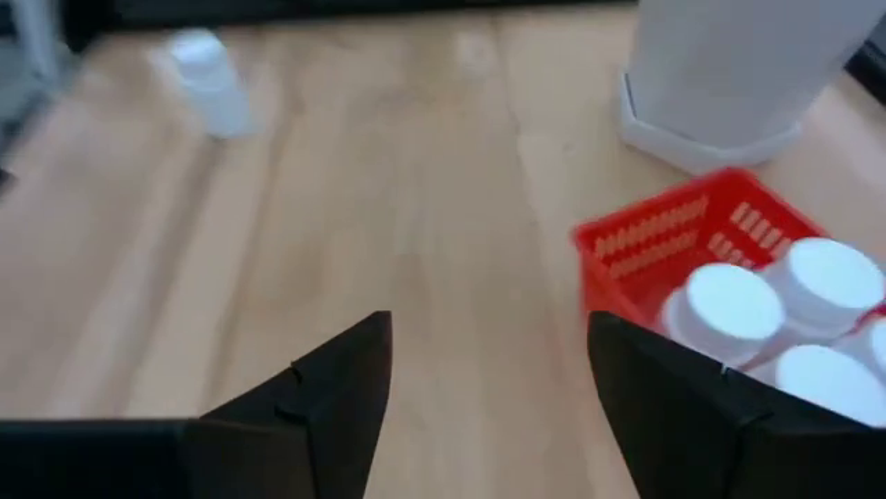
1. How much left-right adjustment before the fingers are lined up with the round white cap near x=724, y=318? Roughly is fine.
10cm to the right
2. how much to nudge the hand left or right for the basket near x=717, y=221
Roughly is fine.
15cm to the right
3. Along the tool's pointing axis, how far past the tip is the basket? Roughly is fine.
15cm
4. 4cm forward along the gripper axis — would that still leave it short of the round white cap near x=724, y=318?
yes
